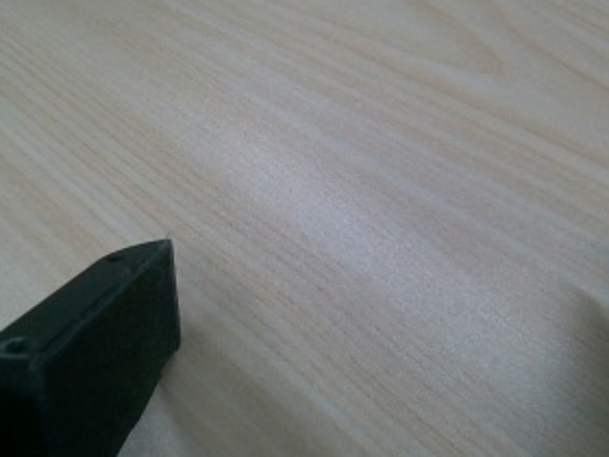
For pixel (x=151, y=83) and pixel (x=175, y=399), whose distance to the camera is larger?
My answer is pixel (x=151, y=83).
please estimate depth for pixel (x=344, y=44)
About 5.4 inches from the camera.
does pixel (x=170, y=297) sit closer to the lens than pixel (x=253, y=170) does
yep
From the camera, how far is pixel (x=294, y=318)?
Close to 4.0 inches.
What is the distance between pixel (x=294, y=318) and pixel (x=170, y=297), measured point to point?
It comes to 1.1 inches.
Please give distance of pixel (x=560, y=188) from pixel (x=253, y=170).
I get 3.0 inches.
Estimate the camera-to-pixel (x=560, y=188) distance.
4.3 inches.
